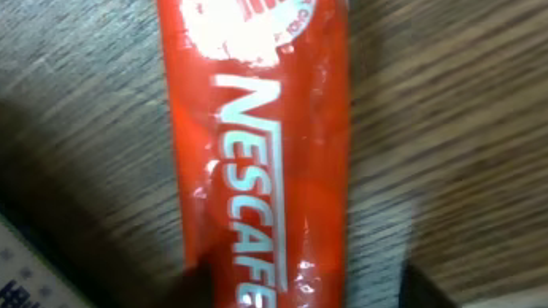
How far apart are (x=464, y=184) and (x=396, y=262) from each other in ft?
0.07

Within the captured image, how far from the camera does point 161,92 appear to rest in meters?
0.10

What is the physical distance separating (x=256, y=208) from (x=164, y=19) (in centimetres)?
3.3

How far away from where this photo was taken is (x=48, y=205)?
11.6cm

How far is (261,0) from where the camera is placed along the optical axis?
6.9 cm

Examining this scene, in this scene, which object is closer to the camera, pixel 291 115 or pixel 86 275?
pixel 291 115

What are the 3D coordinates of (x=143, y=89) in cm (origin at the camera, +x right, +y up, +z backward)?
(-2.4, 1.2, -9.5)

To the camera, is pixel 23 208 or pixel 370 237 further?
pixel 23 208

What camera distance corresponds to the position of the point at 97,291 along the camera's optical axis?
4.82 inches

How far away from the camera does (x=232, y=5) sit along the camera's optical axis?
7.0 cm

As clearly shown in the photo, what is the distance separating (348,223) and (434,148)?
22 millimetres

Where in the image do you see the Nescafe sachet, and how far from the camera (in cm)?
[262, 119], 7.7 cm

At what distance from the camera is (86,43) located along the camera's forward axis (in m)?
0.09

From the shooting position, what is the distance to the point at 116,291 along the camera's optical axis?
0.404 feet

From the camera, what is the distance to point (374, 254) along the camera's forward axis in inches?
3.84

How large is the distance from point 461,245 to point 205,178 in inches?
1.82

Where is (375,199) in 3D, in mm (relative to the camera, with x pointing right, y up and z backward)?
(18, -8, -92)
